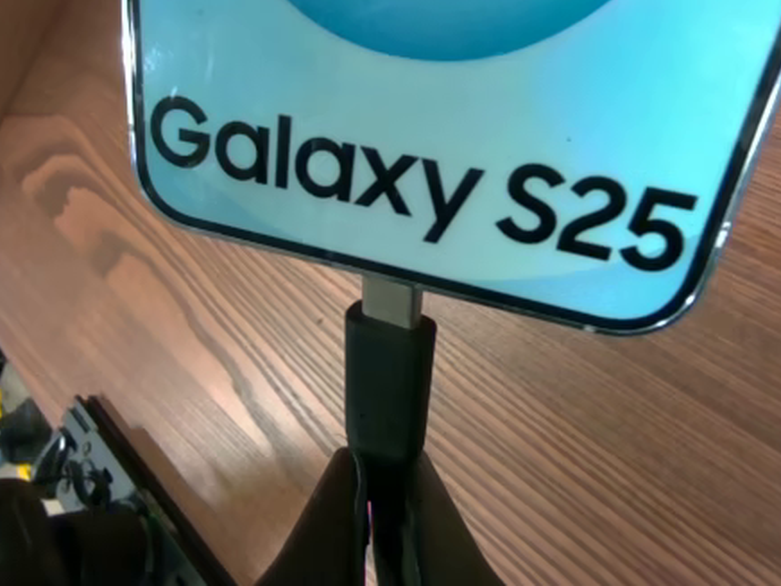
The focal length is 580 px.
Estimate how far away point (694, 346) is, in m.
0.294
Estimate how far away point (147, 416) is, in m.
0.474
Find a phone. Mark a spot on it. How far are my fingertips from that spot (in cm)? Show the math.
Where the fingertips would meet: at (381, 475), depth ≈ 9.5 cm
Phone: at (457, 117), depth ≈ 5.9 cm
Ahead = object depth − fingertip depth = 5.9 − 9.5 = -3.6 cm
Right of the fingertips ≈ 0.8 cm
Down from the fingertips ≈ -4.9 cm
Straight-line distance = √(ahead² + right² + down²) = √((-3.6)² + 0.8² + (-4.9)²) = 6.1 cm
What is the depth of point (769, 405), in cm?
27.3
